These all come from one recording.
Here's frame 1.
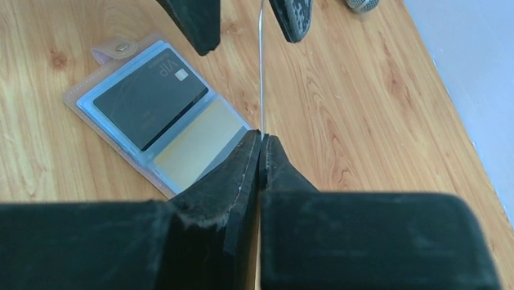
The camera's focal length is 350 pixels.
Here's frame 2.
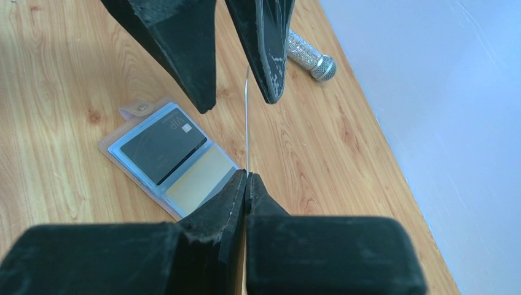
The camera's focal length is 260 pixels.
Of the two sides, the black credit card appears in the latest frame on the left.
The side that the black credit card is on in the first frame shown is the left.
